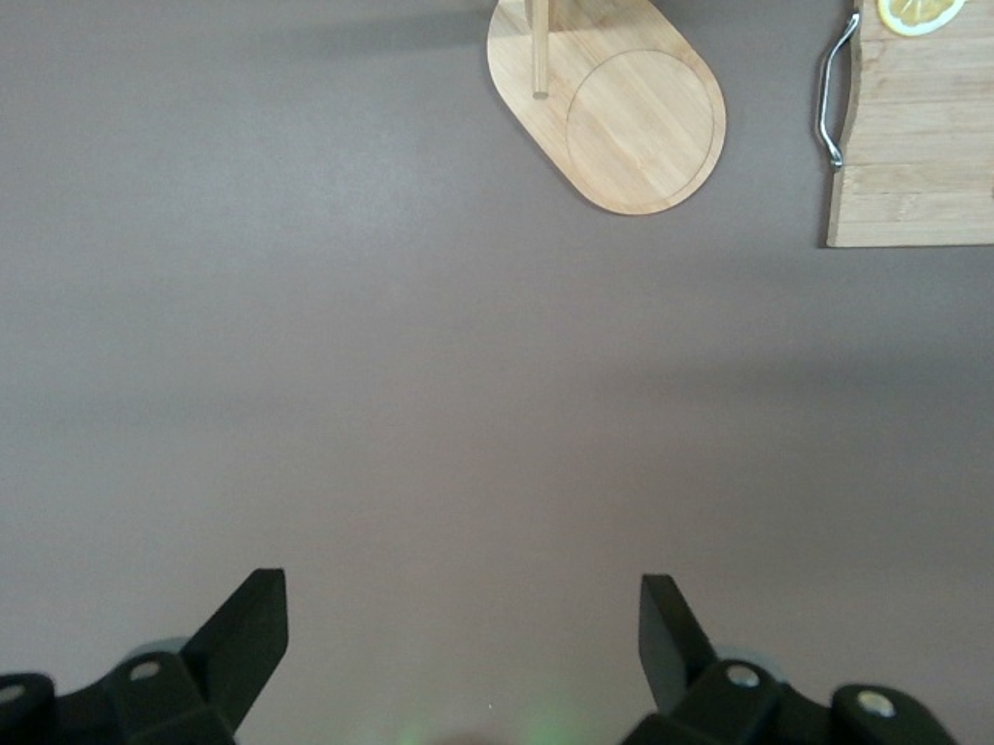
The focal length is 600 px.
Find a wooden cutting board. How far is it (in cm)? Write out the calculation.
Position in the image: (912, 185)
Edges: (910, 38), (910, 246)
Apparent size = 246 - 38 = 208 px
Actual size ≈ 15.7 cm
Depth = focal length * actual size / apparent size = 600 * 15.7 / 208 = 45.3 cm
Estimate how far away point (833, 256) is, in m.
0.51
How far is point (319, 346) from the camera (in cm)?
56.9
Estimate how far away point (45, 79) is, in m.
0.52
